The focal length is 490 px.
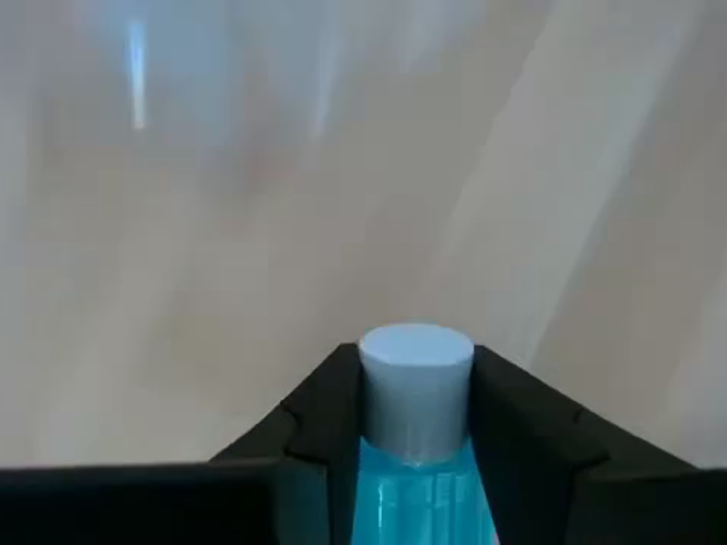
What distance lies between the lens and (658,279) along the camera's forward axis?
173 mm

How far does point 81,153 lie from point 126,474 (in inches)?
6.76

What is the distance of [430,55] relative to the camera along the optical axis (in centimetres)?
18.2

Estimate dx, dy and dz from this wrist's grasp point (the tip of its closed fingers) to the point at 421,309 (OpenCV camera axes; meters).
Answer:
(0.009, -0.007, 0.061)

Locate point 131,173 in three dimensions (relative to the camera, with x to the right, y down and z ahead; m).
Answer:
(-0.082, -0.035, 0.174)

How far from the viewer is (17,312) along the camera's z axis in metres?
0.168

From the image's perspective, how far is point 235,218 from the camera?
6.80 inches

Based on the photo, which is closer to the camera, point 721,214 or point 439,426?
point 439,426

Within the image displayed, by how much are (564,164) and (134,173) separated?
0.155 meters

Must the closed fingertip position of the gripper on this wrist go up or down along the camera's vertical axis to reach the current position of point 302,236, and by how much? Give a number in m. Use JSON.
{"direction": "up", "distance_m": 0.033}

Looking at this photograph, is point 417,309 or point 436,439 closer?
point 436,439

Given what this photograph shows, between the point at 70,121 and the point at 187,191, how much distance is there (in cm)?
5.0

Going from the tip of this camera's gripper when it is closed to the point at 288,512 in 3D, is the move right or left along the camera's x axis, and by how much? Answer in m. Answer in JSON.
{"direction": "left", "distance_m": 0.018}

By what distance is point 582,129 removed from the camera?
18.0cm

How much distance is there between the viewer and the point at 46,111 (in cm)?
17.6

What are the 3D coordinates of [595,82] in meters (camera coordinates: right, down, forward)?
(0.087, -0.071, 0.182)

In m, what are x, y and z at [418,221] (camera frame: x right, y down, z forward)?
(0.020, -0.018, 0.174)

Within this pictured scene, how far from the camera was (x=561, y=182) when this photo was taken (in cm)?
17.7

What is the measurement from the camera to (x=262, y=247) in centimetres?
17.2

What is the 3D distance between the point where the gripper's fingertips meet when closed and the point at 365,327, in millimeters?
61

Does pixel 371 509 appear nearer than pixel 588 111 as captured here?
Yes

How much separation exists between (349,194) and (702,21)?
0.152 metres

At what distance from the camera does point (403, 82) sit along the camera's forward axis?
0.180 m

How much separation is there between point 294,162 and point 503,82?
0.083 m

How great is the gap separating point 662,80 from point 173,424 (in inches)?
8.51
